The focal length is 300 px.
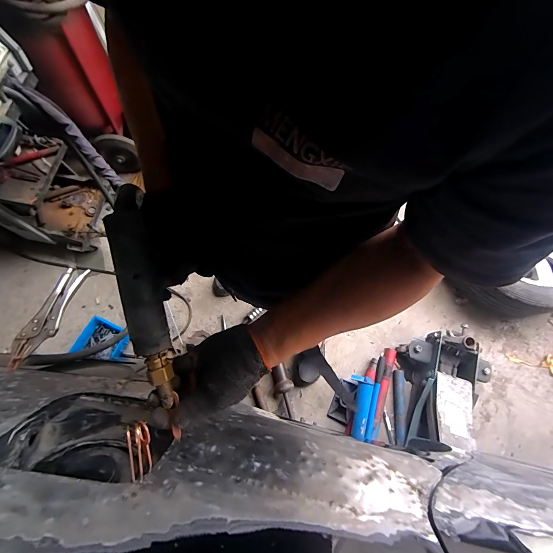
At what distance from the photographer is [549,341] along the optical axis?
4.493 feet

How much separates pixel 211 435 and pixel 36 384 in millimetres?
308

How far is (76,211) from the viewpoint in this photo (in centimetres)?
137.9

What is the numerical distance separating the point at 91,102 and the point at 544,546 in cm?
177.2

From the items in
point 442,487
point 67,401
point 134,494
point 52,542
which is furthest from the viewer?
point 67,401

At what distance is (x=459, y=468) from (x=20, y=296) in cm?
174.5

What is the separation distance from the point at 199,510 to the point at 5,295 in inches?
62.68

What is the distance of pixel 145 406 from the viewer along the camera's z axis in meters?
0.477

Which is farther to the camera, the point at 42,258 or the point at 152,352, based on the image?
the point at 42,258

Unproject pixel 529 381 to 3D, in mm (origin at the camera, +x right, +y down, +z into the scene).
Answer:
(1113, 464, 1314)

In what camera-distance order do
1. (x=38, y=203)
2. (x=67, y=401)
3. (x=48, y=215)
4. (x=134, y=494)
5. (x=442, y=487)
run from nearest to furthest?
(x=134, y=494) → (x=442, y=487) → (x=67, y=401) → (x=38, y=203) → (x=48, y=215)

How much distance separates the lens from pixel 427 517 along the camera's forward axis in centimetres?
34.9

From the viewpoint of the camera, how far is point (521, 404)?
4.168 ft

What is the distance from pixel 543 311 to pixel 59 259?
2250mm

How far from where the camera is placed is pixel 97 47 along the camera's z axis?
119.3 centimetres

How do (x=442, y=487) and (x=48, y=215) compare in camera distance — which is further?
(x=48, y=215)

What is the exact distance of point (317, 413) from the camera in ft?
4.076

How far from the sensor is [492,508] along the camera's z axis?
0.392 metres

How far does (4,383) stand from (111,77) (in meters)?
1.341

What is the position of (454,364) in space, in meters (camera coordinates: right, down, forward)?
(0.745, 0.369, 1.251)

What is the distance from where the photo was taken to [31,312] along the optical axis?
1.349 m

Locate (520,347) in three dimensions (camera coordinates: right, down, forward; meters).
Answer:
(1.106, 0.322, 1.350)
